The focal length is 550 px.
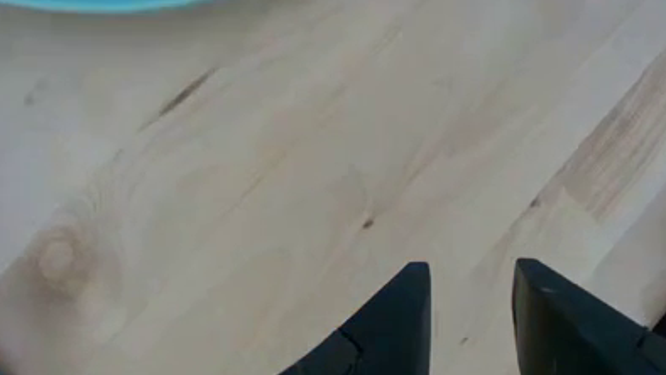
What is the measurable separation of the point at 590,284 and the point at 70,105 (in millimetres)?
237

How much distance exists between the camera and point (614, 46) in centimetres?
24.0

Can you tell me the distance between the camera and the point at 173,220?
8.84 inches

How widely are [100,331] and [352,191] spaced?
0.369 ft

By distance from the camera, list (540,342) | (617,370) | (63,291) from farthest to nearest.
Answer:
(63,291), (540,342), (617,370)

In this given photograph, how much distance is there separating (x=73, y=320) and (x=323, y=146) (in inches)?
4.61

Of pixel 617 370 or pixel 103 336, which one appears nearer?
pixel 617 370

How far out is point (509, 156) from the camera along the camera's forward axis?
0.240m

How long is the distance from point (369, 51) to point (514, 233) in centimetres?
10.5

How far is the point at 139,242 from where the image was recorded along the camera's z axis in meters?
0.224

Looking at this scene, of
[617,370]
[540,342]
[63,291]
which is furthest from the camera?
[63,291]

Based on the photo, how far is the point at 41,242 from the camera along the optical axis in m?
0.220

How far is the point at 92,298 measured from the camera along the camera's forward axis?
0.224 metres

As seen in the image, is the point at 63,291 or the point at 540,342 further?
the point at 63,291

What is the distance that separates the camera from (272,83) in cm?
22.4

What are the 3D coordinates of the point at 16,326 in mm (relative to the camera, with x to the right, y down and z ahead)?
(-117, 52, 221)

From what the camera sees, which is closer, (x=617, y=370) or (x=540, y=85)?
(x=617, y=370)

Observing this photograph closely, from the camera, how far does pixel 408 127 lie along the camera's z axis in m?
0.233

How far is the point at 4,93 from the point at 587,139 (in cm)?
23.9

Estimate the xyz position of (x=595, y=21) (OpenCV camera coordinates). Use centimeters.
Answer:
(12.1, -7.7, 23.8)

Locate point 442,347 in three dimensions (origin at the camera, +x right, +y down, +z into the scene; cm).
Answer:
(5.0, 7.3, 24.4)

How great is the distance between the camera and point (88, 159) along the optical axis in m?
0.219

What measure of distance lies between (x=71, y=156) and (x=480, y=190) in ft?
0.540
